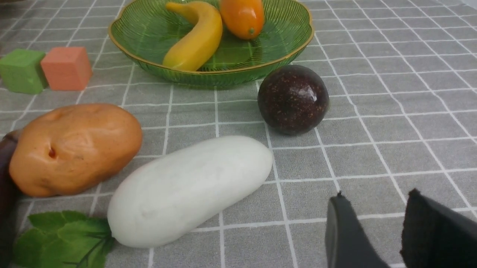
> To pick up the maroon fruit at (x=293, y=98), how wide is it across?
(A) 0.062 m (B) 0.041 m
(A) 0.062 m
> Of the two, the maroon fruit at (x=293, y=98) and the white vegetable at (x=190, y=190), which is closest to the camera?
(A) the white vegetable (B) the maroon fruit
(A) the white vegetable
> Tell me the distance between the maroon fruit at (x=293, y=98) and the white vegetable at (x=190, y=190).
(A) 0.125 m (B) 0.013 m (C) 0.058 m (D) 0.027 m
(A) 0.125 m
